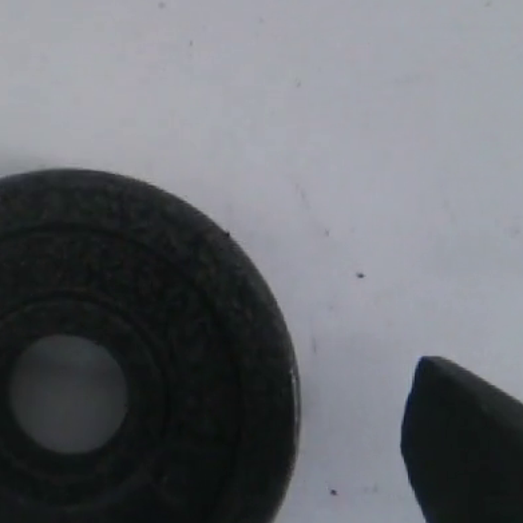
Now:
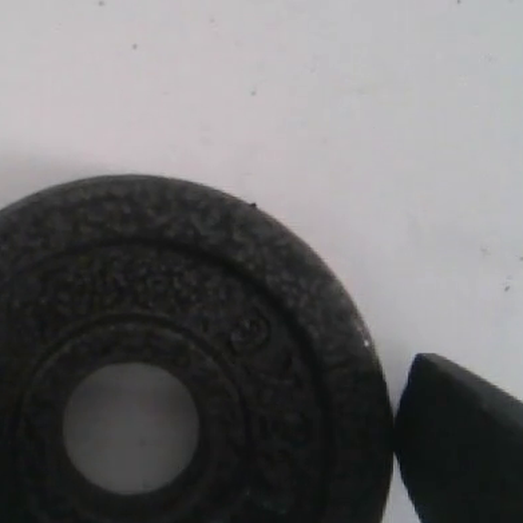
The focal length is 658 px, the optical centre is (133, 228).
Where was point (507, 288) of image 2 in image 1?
[505, 289]
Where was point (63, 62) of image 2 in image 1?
[127, 92]
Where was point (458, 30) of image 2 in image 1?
[464, 68]
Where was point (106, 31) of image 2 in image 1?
[163, 67]
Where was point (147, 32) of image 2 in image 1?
[198, 69]
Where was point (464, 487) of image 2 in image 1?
on the gripper
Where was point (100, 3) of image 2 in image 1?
[159, 44]
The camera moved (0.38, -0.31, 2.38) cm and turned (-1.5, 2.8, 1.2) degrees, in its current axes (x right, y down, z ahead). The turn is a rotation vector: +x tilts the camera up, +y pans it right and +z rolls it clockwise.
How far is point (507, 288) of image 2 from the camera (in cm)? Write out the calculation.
In image 1: (505, 289)
Lens distortion: small
Without the rotation = (505, 289) rotated by (1.5, -2.8, -1.2) degrees = (464, 263)
Shift in x = 464 - 507 = -43 px
Pixels from centre = 464 - 133 = 331 px
Depth = (focal length * move right - pixels from centre * move ahead) / shift = (658 * 0.38 - 331 * 2.38) / (-43) = (250.04 - 787.78) / (-43) = -537.74 / (-43) = 12.5 cm
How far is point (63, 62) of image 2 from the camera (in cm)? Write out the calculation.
In image 1: (127, 92)
Lens distortion: small
Without the rotation = (127, 92) rotated by (1.5, -2.8, -1.2) degrees = (92, 74)
Shift in x = 92 - 63 = 29 px
Pixels from centre = 92 - 133 = -41 px
Depth = (focal length * move right - pixels from centre * move ahead) / shift = (658 * 0.38 - (-41) * 2.38) / 29 = (250.04 - (-97.58)) / 29 = 347.62 / 29 = 12.0 cm
